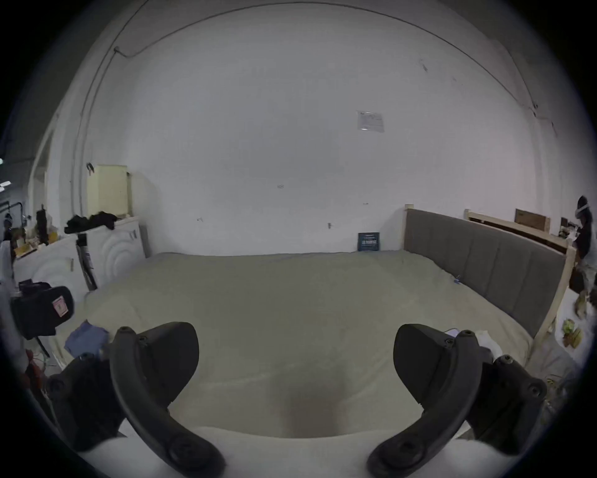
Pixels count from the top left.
Verify: the point at (187, 244) has smaller depth from the camera than the point at (399, 253).
(1) No
(2) Yes
=> 1
Order the point at (279, 328) and the point at (309, 226) by distance to the camera: which is closest?
(1) the point at (309, 226)
(2) the point at (279, 328)
=> 2
Depth order question: does the point at (422, 155) come after the point at (244, 338) going away from the camera?
(1) No
(2) Yes
=> 2
Report the point-to-point distance between the point at (279, 328) and the point at (309, 226).
(1) 179 centimeters
(2) 39 centimeters
(3) 84 centimeters
=> 3
